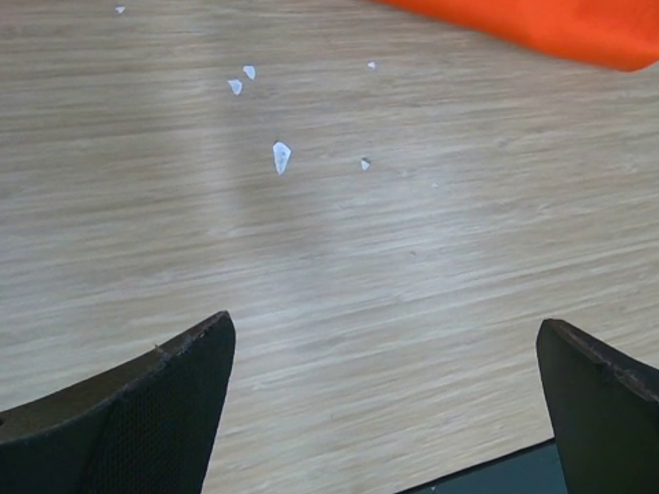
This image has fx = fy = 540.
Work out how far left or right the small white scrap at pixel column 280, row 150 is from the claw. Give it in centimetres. Seen from the wrist camera, the small white scrap at pixel column 280, row 150 is offset from the fingertips by 6.0 centimetres left.
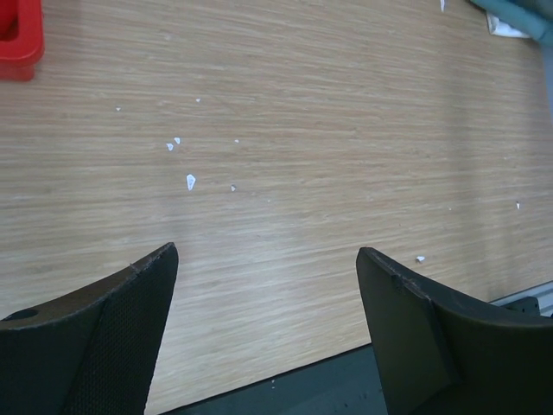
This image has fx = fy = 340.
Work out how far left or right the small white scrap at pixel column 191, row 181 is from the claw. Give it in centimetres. Seen from the wrist camera, the small white scrap at pixel column 191, row 181 is offset from the fingertips by 8.5 centimetres left.
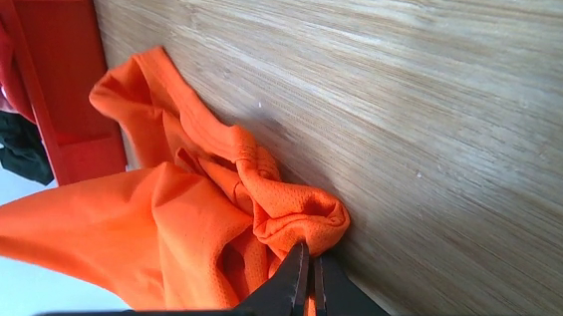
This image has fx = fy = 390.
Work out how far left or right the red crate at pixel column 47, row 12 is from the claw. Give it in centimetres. Seen from the wrist camera, the red crate at pixel column 47, row 12 is offset from the fingertips by 25.2 centimetres left.
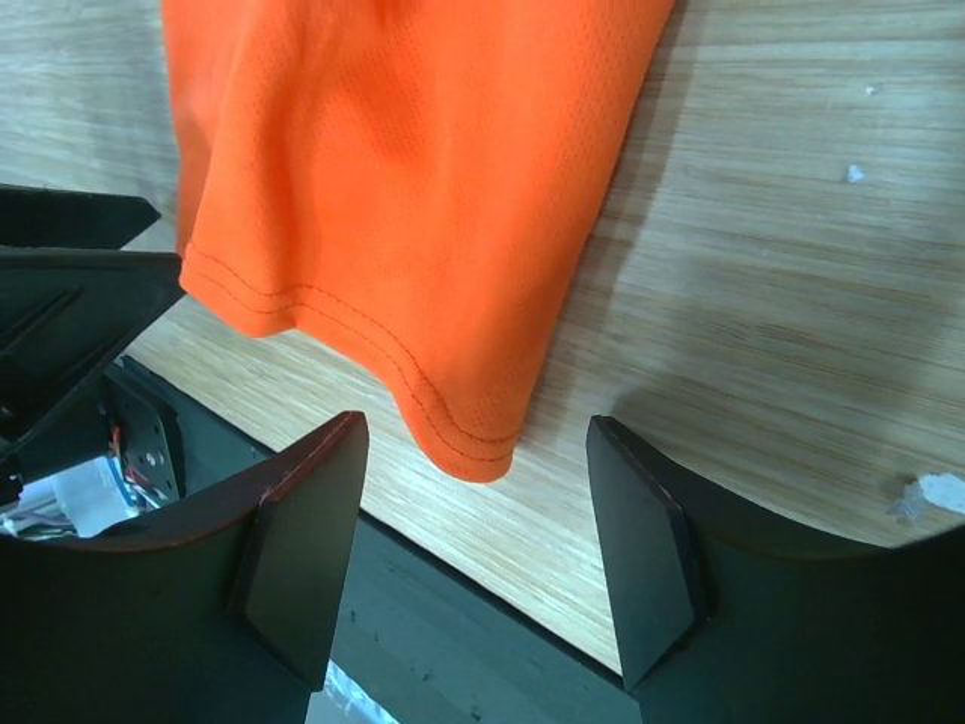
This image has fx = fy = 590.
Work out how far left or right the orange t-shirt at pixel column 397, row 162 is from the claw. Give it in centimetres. Seen from the wrist camera, the orange t-shirt at pixel column 397, row 162 is offset from the fingertips by 2.0 centimetres left.
